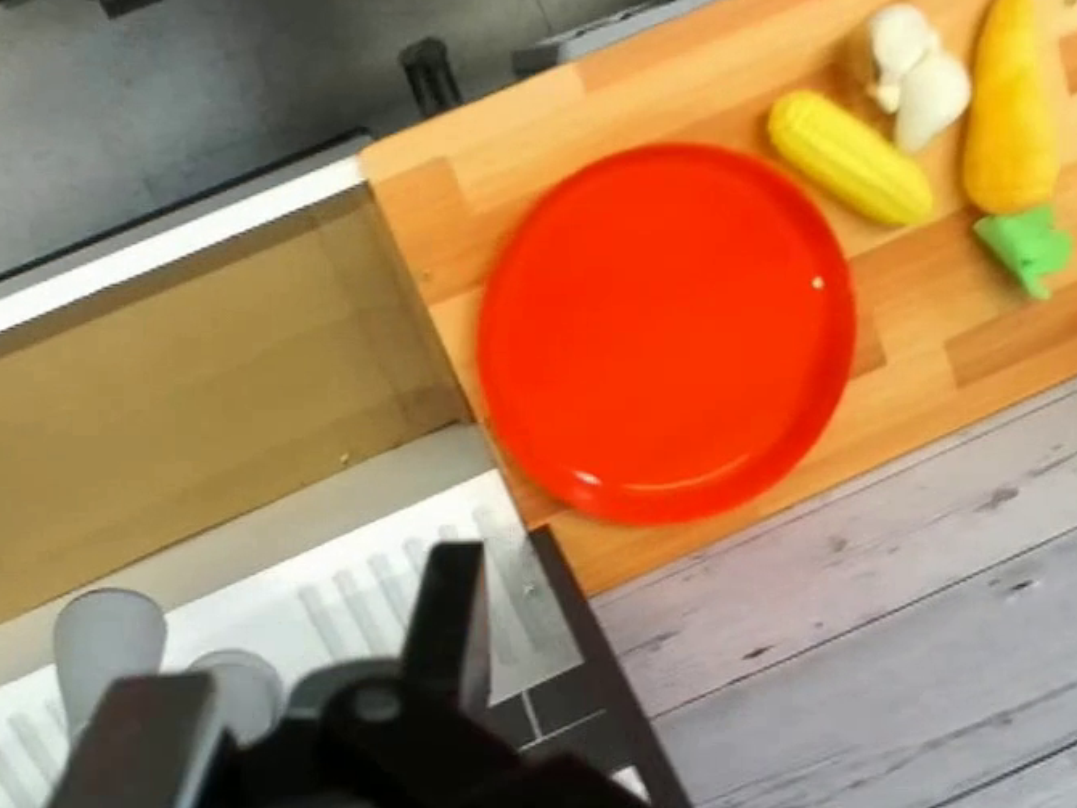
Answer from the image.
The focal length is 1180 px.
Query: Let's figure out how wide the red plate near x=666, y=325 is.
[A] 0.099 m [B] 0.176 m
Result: B
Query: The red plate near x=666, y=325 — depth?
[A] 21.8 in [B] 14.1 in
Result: A
